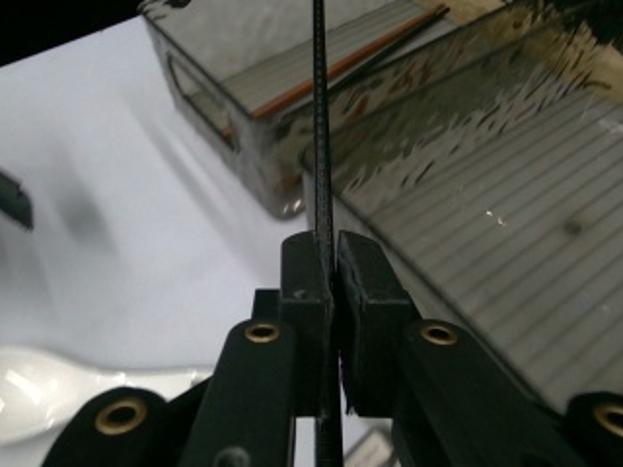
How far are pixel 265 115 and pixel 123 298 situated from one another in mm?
158

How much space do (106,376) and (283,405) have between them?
0.172 m

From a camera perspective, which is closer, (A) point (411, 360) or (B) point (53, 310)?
(A) point (411, 360)

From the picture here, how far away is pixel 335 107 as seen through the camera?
20.7cm

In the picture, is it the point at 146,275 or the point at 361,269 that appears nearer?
the point at 361,269

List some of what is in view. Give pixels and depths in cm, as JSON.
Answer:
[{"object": "thin black chopstick", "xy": [320, 117], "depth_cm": 13.9}]

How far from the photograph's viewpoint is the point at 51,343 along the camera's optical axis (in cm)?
21.4

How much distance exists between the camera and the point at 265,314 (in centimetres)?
7.8

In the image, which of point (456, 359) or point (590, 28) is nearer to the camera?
point (456, 359)

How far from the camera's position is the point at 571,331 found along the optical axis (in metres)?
0.208

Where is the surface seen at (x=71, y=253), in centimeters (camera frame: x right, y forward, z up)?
(-14.6, 24.8, -1.2)

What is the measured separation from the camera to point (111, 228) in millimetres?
257

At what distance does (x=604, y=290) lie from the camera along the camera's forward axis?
0.720 feet

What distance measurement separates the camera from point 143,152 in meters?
0.296

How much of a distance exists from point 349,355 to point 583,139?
10.93 inches

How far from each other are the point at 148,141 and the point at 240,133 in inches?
4.70

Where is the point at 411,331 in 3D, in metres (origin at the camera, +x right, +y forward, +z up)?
(0.016, 0.070, -0.016)

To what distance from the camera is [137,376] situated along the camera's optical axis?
0.645 ft
